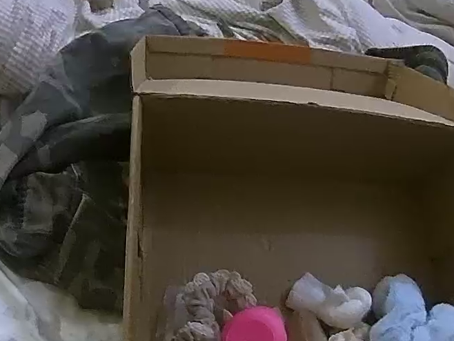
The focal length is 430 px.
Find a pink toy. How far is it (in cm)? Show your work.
Position in the image: (255, 336)
Edges: (221, 339), (286, 339)
Span in pixels = 286 - 221 = 65 px
True span ~ 4.5 cm
Depth = focal length * true span / span in pixels = 430 * 4.5 / 65 = 29.8 cm
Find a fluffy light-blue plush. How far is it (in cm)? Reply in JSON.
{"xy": [408, 333], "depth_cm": 25.4}
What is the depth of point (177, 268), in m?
0.34
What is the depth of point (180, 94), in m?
0.28
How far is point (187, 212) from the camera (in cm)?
36.3
